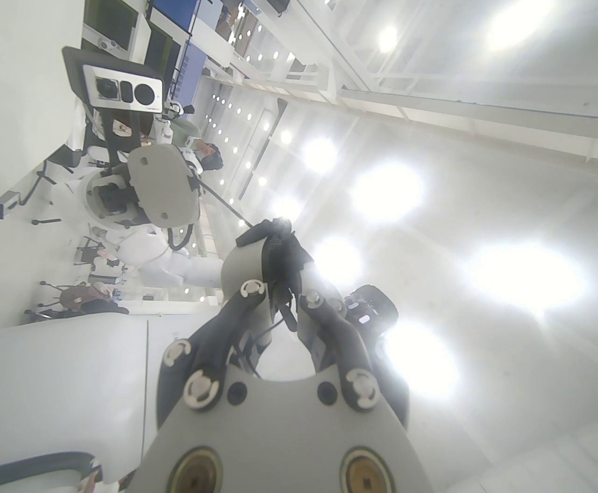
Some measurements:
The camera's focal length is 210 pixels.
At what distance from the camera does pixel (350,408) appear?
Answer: Roughly 6.0cm.
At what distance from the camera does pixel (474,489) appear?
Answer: Roughly 282.6cm.
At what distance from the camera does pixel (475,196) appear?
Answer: Roughly 281.6cm.
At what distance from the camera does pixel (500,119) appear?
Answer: Roughly 252.8cm.
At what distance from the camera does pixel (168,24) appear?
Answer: Roughly 412.7cm.
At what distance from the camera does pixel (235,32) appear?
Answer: Roughly 524.1cm.
